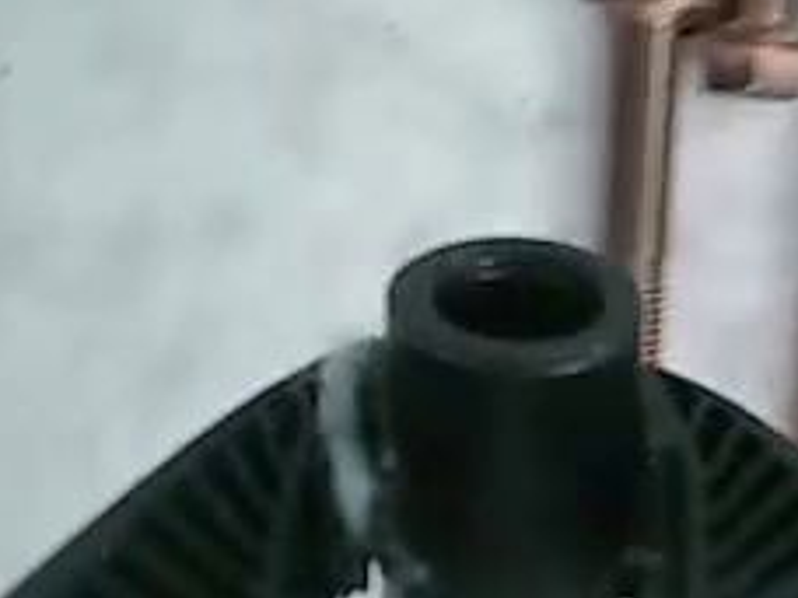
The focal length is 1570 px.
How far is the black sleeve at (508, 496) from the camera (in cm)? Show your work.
Physical size ≈ 2.3 cm
Edges: (341, 527), (651, 471)
Apparent size = √((651 − 341)² + (527 − 471)²) = 315 px
Depth = focal length × physical size / apparent size = 1570 × 2.3 / 315 = 11.5 cm
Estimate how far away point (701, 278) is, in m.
0.221
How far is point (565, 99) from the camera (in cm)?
21.6
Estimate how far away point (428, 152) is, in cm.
21.6
